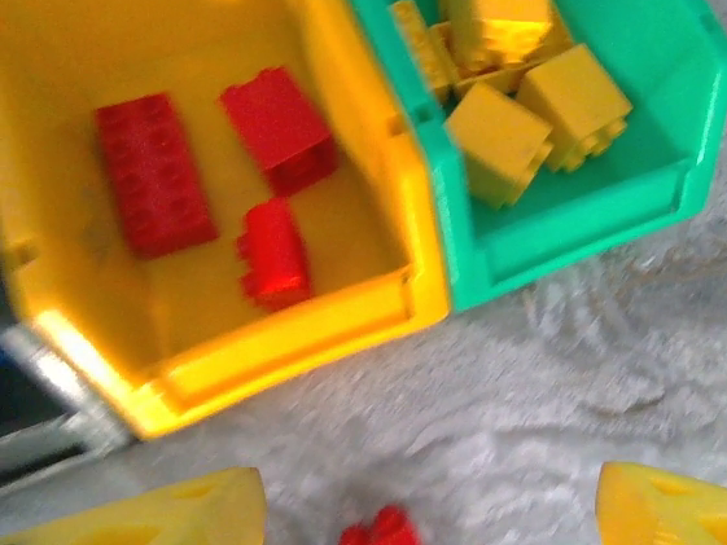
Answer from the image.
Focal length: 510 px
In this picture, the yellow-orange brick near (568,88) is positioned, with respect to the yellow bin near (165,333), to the right.
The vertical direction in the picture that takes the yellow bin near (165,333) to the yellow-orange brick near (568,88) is up.
